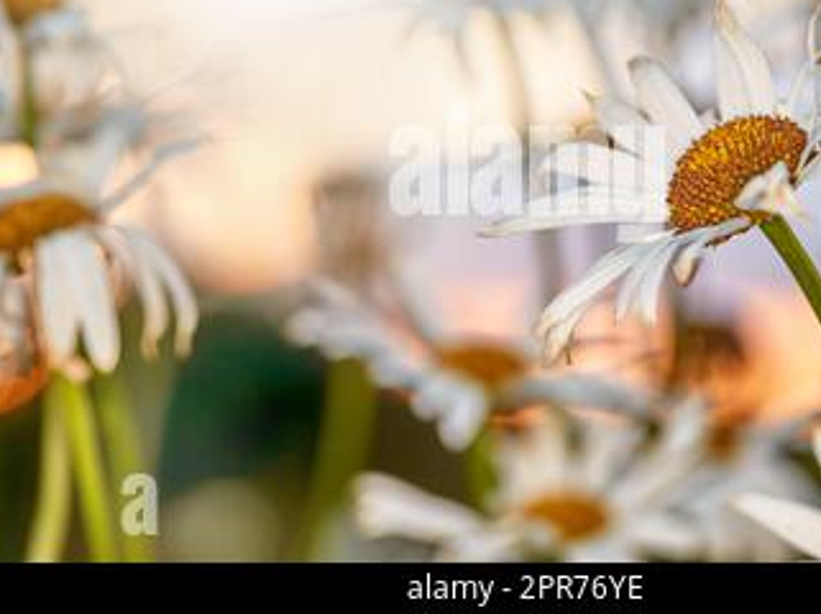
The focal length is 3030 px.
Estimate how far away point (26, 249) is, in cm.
43.7
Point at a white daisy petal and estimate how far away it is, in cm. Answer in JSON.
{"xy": [812, 530], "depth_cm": 36.1}
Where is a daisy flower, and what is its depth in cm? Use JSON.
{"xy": [709, 170], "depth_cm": 34.2}
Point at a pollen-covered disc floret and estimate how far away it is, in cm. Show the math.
Position in the image: (730, 170)
Edges: (668, 218), (791, 121)
Apparent size = √((791 - 668)² + (218 - 121)²) = 157 px
Real size ≈ 1.8 cm
Depth = focal length × real size / apparent size = 3030 × 1.8 / 157 = 34.7 cm
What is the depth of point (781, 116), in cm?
34.3
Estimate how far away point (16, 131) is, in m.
0.466
